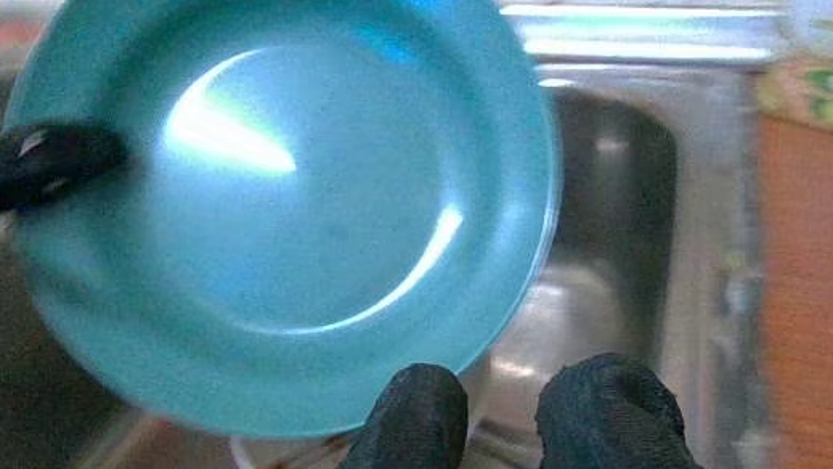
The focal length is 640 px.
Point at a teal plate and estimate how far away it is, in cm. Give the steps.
Position in the image: (329, 214)
Edge pixels: (82, 191), (556, 191)
Span in the image = 556 - 82 = 474 px
Actual span ≈ 20.5 cm
Distance from the camera = focal length * actual span / span in the image = 640 * 20.5 / 474 = 27.7 cm
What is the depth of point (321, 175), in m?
0.288
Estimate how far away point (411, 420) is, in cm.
8.2
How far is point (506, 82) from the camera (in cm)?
27.4
